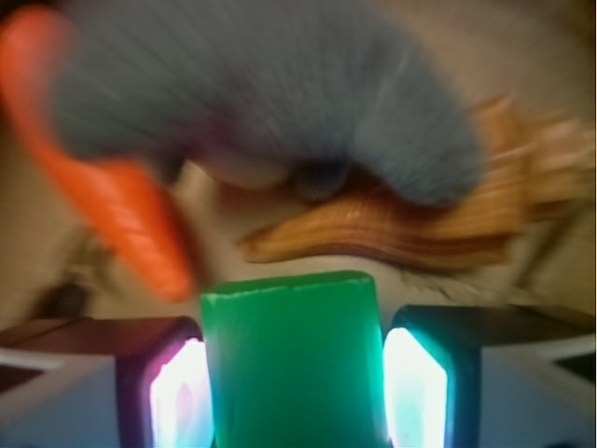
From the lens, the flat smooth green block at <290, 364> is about 6.4 cm away.
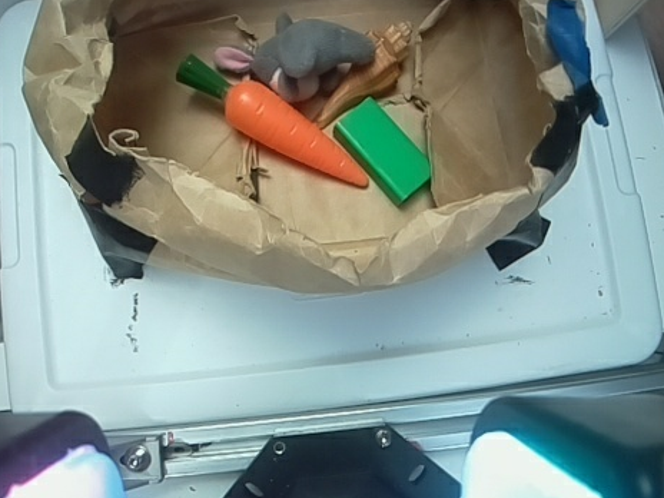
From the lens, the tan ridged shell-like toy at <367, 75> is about 28.6 cm away.
